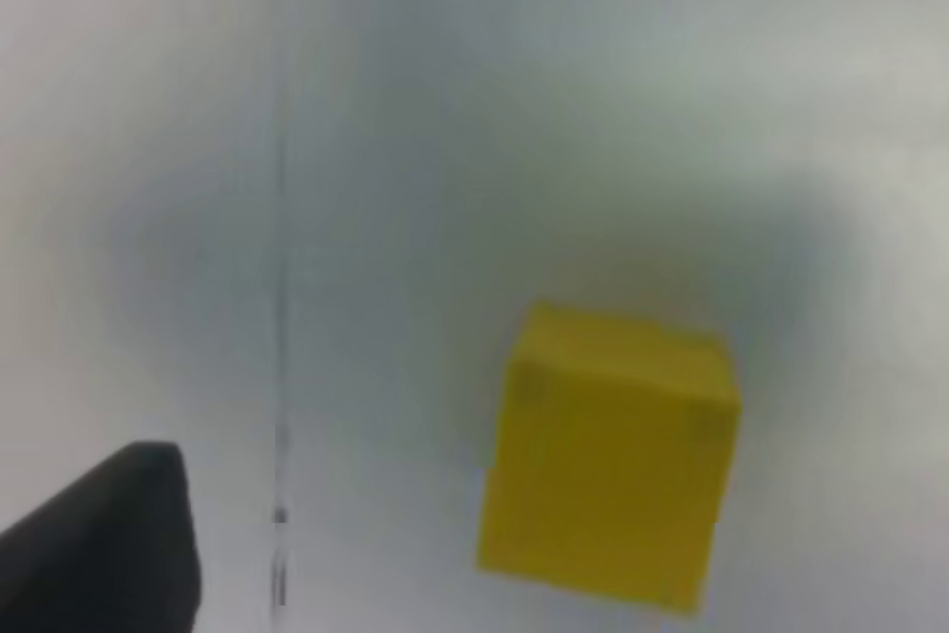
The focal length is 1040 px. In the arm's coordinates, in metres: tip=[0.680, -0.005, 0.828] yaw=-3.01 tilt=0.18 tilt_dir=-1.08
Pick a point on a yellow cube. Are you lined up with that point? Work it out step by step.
Yellow cube: pixel (616, 430)
Where the gripper would land: (602, 272)
Offset right in the picture ≈ 0.003 m
Offset up in the picture ≈ -0.019 m
Picture right, in the arm's axes = (cos(yaw), sin(yaw)) = (cos(-3.01), sin(-3.01)) = (-0.991, -0.131)
Picture up, in the arm's axes = (-sin(yaw), cos(yaw)) = (0.131, -0.991)
Move = offset right * picture right + offset up * picture up = 0.003 * (-0.991, -0.131) + (-0.019) * (0.131, -0.991) = (-0.005, 0.018) m
Target = tip + move = (0.680, -0.005) + (-0.005, 0.018) = (0.675, 0.013) m
Distance to move = sqrt((-0.005)^2 + 0.018^2) = 0.019 m
Lined up (within 0.02 m)? 0.019 < 0.02, so yes
